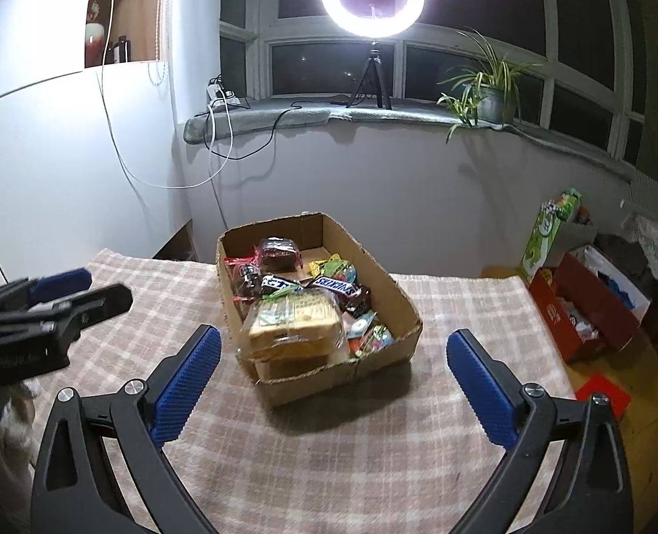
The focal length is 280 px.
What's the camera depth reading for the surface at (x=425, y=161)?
639 mm.
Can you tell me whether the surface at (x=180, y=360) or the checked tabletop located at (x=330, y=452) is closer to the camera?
The surface at (x=180, y=360).
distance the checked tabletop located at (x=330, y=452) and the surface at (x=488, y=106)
756 mm.
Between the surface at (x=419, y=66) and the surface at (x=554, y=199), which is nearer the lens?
The surface at (x=554, y=199).
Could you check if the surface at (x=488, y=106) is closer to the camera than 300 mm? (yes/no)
No.
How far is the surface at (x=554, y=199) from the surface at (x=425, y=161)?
438 mm.
